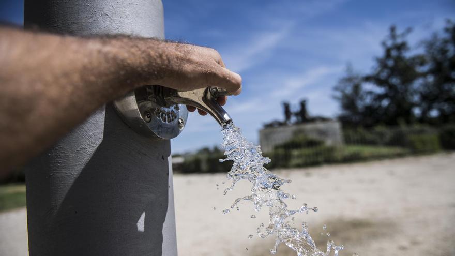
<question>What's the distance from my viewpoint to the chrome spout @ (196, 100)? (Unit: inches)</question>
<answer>Somewhere near 24.4 inches.</answer>
